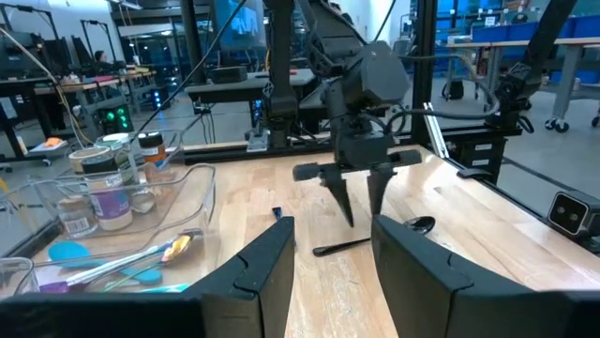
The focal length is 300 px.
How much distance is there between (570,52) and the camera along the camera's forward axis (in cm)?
326.0

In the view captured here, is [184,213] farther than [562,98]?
No

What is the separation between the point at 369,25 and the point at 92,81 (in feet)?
13.390

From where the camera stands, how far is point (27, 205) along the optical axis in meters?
0.464

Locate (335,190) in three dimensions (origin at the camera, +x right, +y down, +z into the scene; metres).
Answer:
(0.046, 0.025, 0.427)

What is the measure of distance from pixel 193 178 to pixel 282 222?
60.7cm

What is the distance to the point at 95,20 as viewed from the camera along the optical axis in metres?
4.453

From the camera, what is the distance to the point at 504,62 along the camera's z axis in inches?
151.95

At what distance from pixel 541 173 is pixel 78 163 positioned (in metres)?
2.892

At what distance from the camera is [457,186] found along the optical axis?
544 millimetres

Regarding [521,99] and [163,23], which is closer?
[521,99]

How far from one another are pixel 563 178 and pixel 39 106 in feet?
17.081

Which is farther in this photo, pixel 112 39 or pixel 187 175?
pixel 112 39

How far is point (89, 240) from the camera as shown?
0.456m

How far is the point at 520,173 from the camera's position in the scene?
2402mm

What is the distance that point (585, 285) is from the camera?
31.3cm

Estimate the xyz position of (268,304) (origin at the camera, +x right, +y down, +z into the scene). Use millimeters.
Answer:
(-7, 28, 64)

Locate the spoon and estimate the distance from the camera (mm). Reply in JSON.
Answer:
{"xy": [344, 247], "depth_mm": 404}
